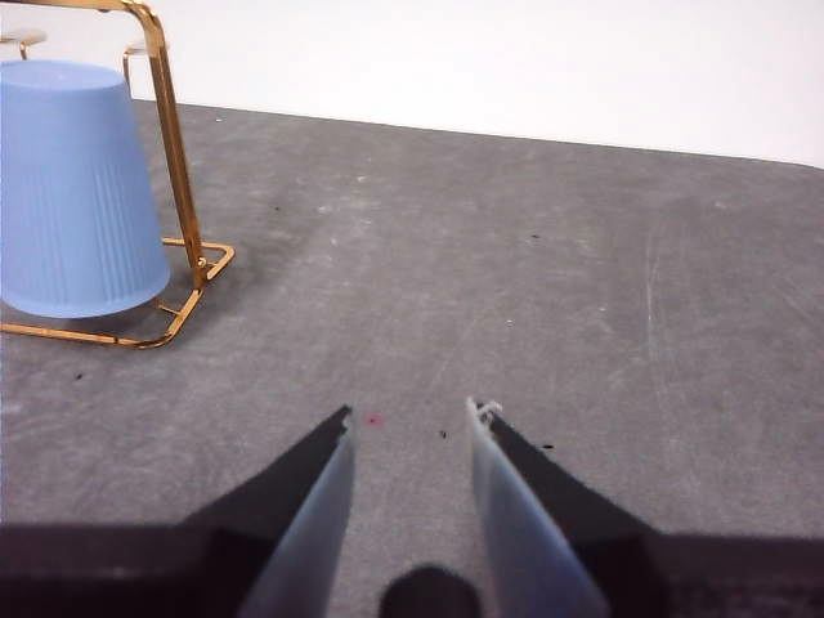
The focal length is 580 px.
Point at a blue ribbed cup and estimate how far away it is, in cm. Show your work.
Position in the image: (81, 247)
Edge pixels: (84, 65), (84, 316)
Span in pixels = 316 - 65 = 251 px
Physical span ~ 11.9 cm
Depth = focal length * physical span / span in pixels = 580 * 11.9 / 251 = 27.5 cm
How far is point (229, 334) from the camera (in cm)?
35.1
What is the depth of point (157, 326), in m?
0.35
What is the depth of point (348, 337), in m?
0.35
